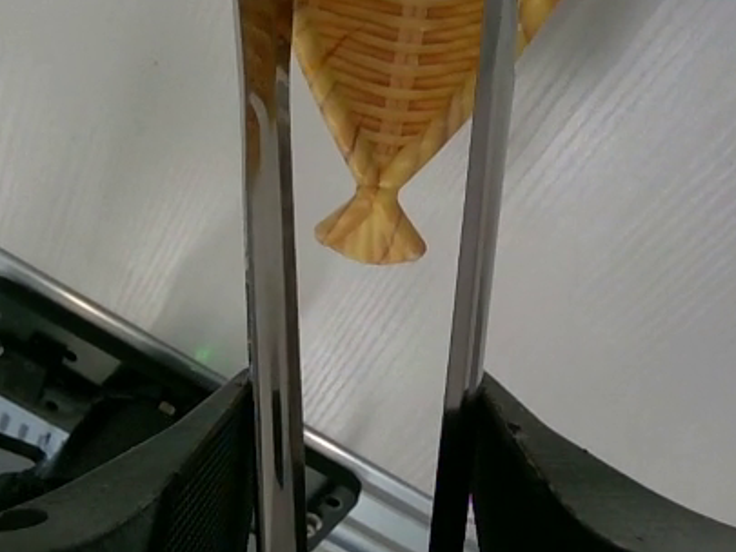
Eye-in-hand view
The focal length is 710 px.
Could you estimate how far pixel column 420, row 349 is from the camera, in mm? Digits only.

289

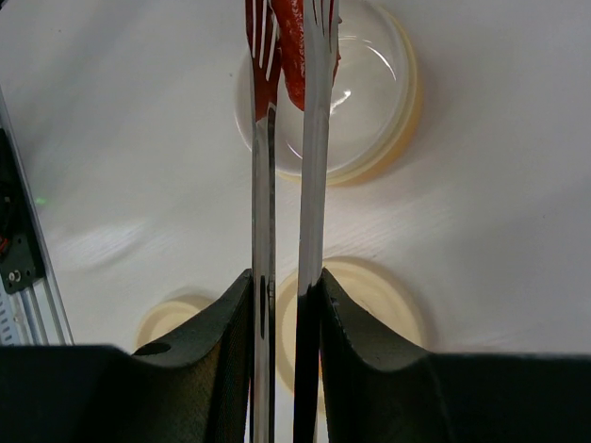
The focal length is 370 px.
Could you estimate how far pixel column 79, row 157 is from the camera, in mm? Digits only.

394

